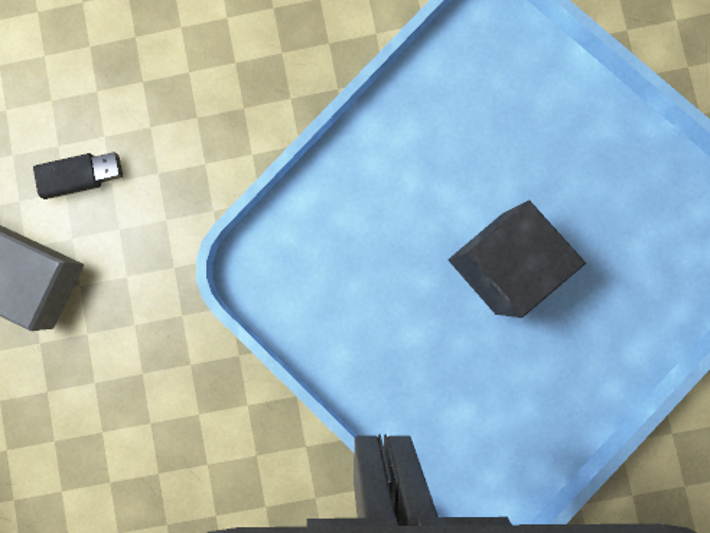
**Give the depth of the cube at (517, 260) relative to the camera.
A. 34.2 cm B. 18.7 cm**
B.

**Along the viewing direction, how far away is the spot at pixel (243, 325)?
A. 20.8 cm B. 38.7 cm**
A.

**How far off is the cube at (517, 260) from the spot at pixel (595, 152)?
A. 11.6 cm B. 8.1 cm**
B.

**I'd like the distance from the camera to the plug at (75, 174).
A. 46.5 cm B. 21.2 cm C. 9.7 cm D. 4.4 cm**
B.

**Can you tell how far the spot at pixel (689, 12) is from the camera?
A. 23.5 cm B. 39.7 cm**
A.

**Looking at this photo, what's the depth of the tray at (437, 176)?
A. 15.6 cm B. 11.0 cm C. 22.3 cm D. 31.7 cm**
C.

